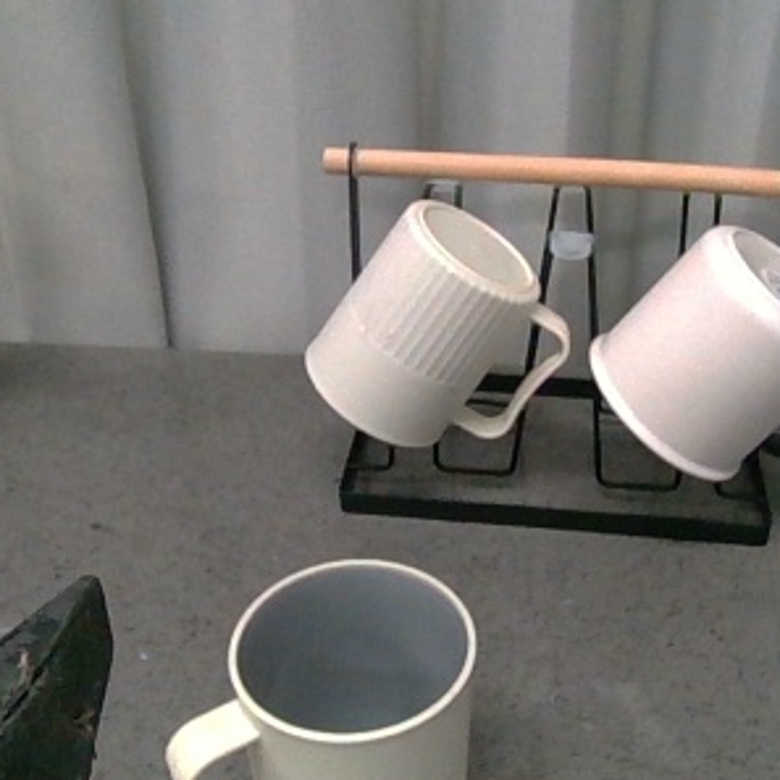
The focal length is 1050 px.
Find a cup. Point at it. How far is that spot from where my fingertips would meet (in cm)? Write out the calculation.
Where the fingertips would meet: at (514, 604), depth ≈ 10.0 cm
Cup: at (353, 657), depth ≈ 41.0 cm
Ahead = object depth - fingertip depth = 41.0 - 10.0 = 31.0 cm
Right of the fingertips ≈ -3.9 cm
Down from the fingertips ≈ 9.0 cm
Total distance = sqrt(ahead^2 + right^2 + down^2) = sqrt(31.0^2 + (-3.9)^2 + 9.0^2) = 32.5 cm
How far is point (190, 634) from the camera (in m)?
0.484
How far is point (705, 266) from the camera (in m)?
0.467
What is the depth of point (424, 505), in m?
0.553
